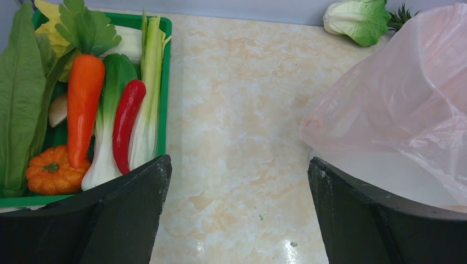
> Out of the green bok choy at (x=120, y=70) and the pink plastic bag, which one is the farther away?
the green bok choy
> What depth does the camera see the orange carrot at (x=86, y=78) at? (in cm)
35.1 cm
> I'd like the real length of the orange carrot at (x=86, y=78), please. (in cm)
16.1 cm
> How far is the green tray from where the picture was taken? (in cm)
38.6 cm
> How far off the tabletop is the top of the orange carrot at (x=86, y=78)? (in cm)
10.6 cm
